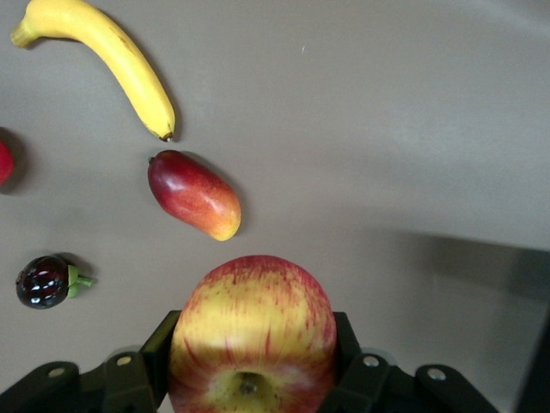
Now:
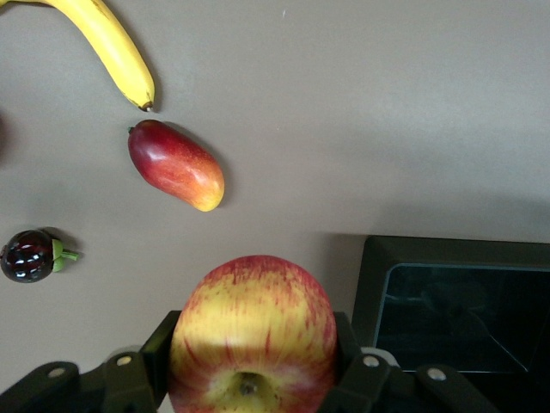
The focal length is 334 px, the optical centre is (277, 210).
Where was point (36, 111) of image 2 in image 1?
[59, 139]
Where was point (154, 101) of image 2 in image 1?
[174, 132]
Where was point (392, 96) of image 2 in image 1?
[408, 129]
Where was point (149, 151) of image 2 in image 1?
[168, 181]
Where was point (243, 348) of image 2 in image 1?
moved
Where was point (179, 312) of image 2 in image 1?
on the gripper
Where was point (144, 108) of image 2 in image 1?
[165, 139]
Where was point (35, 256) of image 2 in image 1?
[51, 283]
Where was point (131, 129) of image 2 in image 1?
[151, 159]
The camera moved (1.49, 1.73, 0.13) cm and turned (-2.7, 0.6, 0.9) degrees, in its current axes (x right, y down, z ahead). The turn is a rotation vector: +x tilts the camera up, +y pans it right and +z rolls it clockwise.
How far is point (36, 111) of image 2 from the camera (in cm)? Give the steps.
Same point in image 1: (59, 139)
Lens distortion: small
Corrected for the turn = (59, 139) rotated by (2.7, -0.6, -0.9) degrees = (50, 125)
Shift in x = 50 - 36 = 14 px
Pixels from centre = 50 - 277 = -227 px
Depth = (focal length · move right - pixels from centre · move ahead) / shift = (334 · 1.49 - (-227) · 0.13) / 14 = (497.66 - (-29.51)) / 14 = 527.17 / 14 = 37.7 cm
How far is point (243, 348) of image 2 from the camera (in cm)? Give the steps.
Same point in image 1: it moved, so can't triangulate
Depth by eye ≈ 11.3 cm
